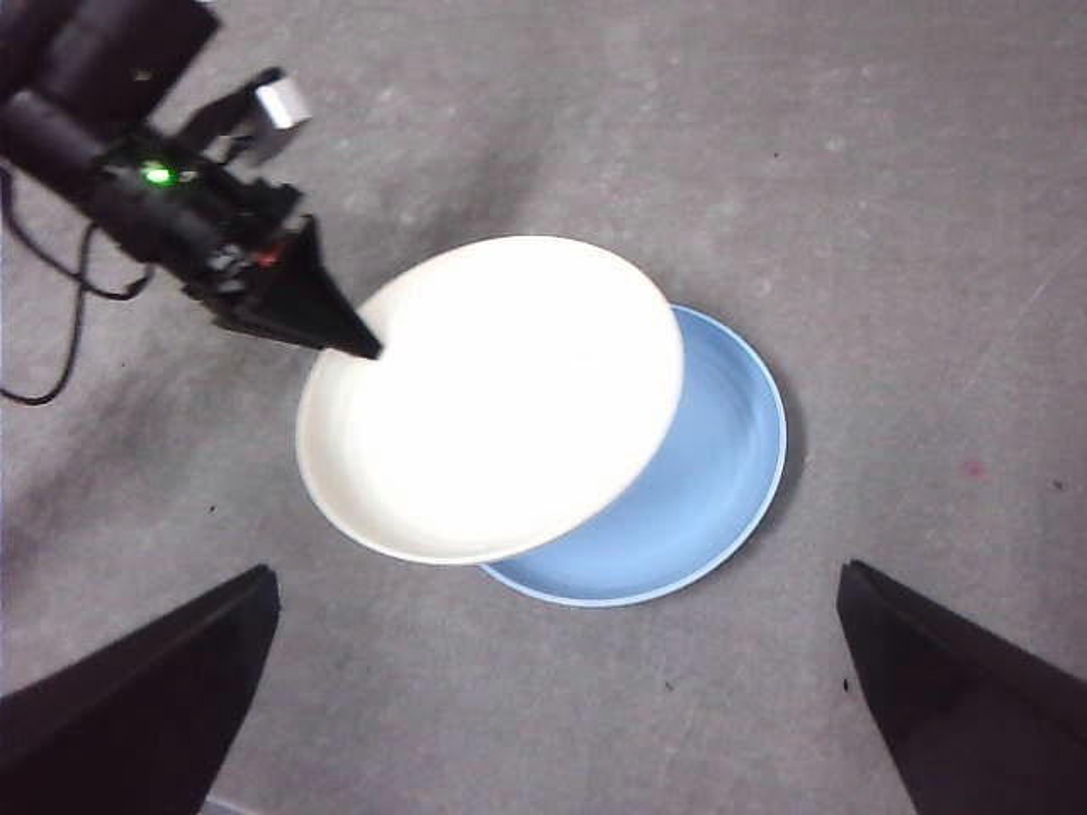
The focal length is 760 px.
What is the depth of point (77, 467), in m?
0.544
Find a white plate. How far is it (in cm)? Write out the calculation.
Location: (518, 398)
Edge pixels: (310, 490), (670, 310)
Size in pixels = sqrt((670 - 310)^2 + (490 - 310)^2) = 402 px
True size: about 19.3 cm
Distance = focal length * true size / size in pixels = 760 * 19.3 / 402 = 36.5 cm
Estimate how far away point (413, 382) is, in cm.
40.8
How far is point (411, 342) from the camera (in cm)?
41.5
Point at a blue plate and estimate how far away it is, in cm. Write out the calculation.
Location: (704, 493)
Edge pixels: (576, 605), (757, 357)
Size in pixels = sqrt((757 - 576)^2 + (605 - 357)^2) = 307 px
True size: about 17.2 cm
Distance = focal length * true size / size in pixels = 760 * 17.2 / 307 = 42.6 cm
